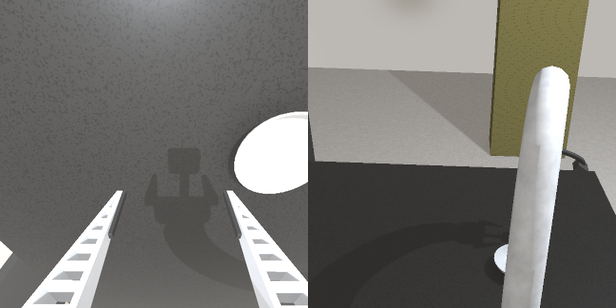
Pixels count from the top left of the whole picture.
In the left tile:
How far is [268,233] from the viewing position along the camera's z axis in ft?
1.145

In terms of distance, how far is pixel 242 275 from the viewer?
0.448m

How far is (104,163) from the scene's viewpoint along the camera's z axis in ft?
0.936

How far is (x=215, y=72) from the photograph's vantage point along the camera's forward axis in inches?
7.91

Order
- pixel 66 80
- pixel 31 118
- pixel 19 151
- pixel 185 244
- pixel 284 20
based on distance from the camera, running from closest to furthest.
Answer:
pixel 284 20 < pixel 66 80 < pixel 31 118 < pixel 19 151 < pixel 185 244

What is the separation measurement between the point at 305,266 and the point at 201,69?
53.8cm

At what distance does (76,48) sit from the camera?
0.670 feet

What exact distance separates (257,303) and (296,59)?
701 millimetres

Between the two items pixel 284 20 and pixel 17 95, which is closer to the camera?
pixel 284 20

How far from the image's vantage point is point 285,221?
32.7cm

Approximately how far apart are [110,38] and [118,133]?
0.111 m

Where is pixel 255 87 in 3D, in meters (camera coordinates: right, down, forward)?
(0.123, -0.081, 0.204)

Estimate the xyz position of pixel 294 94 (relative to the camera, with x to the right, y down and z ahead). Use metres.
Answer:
(0.174, -0.074, 0.204)

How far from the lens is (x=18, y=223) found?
380mm

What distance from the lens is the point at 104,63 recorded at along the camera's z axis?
0.209 m

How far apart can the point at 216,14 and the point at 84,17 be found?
0.133 metres
